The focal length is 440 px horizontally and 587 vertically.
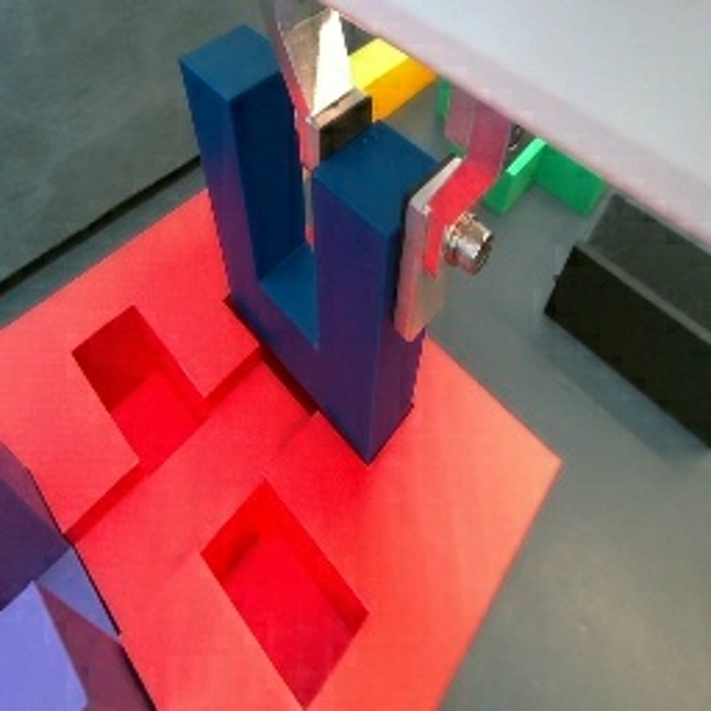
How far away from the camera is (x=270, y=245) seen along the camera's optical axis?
0.197 metres

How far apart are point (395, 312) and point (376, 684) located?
0.099 metres

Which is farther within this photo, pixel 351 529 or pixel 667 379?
pixel 667 379

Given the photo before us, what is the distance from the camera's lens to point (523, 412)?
0.895ft

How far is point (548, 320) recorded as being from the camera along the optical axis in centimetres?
31.0

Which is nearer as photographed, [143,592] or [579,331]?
[143,592]

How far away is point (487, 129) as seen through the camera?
97mm

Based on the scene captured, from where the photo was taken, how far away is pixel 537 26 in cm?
6.2

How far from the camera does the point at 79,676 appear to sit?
0.103 m

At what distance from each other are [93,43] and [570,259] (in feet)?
1.167

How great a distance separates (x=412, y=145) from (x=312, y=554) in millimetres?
130

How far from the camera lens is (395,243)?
123 millimetres

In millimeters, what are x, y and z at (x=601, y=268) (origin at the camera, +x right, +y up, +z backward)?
(158, 42, -268)

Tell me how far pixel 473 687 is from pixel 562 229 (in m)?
0.277

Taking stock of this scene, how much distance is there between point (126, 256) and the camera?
240mm

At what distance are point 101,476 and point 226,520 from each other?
0.054 meters

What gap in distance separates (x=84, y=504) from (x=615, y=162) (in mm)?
197

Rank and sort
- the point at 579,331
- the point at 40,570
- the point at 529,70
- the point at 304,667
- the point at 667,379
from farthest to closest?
1. the point at 579,331
2. the point at 667,379
3. the point at 304,667
4. the point at 40,570
5. the point at 529,70

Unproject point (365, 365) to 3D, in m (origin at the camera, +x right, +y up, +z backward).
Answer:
(0.007, -0.002, -0.159)

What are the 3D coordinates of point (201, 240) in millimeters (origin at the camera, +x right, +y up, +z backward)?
(-84, 51, -250)

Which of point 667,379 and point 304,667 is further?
point 667,379

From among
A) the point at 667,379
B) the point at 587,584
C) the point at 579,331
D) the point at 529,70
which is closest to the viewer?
the point at 529,70

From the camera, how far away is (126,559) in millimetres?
177
